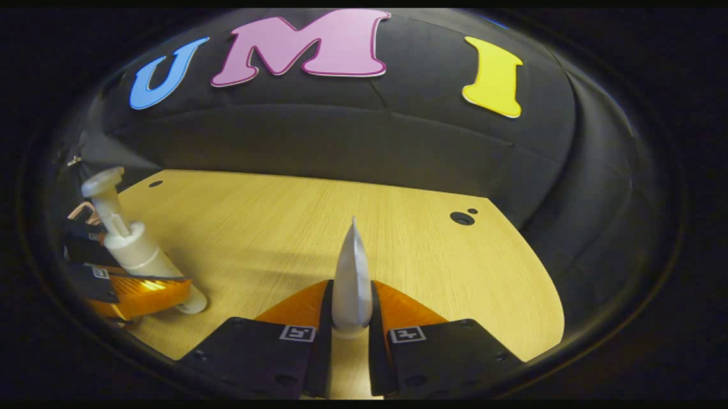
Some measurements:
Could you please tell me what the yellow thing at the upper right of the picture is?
A yellow letter I
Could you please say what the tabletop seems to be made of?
It seems to be made of light wood or a wood-look laminate.
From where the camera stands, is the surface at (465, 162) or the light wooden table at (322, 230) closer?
The light wooden table at (322, 230).
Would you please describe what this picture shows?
A fisheye view shows a black and orange gripper holding a pale, pointed object over a tabletop, with another gripper holding a white cylindrical object on the left and colourful letters on a dark backdrop.
